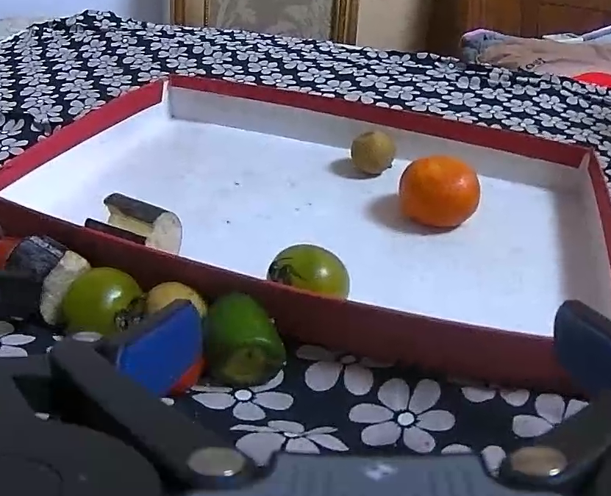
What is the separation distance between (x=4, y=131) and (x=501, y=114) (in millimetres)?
448

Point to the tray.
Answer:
[467, 353]

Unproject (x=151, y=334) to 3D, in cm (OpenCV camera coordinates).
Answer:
(-3.1, 1.8, 10.7)

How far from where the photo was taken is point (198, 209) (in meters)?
0.311

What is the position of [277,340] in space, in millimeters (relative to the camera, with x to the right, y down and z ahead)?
(-11, 34, 202)

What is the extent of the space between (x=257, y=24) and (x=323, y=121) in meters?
0.805

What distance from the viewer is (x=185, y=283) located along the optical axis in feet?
0.740

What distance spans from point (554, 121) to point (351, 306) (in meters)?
0.382

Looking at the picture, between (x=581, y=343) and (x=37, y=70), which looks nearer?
(x=581, y=343)

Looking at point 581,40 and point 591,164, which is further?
point 581,40

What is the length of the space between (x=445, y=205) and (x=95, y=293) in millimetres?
180

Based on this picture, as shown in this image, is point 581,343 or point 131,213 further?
point 131,213

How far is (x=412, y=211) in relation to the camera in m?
0.294

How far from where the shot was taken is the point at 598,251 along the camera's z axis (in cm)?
25.9

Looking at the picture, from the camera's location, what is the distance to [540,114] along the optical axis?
0.490m

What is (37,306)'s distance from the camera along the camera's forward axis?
213mm

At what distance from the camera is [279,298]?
213mm

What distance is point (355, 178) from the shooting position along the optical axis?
34.5 cm
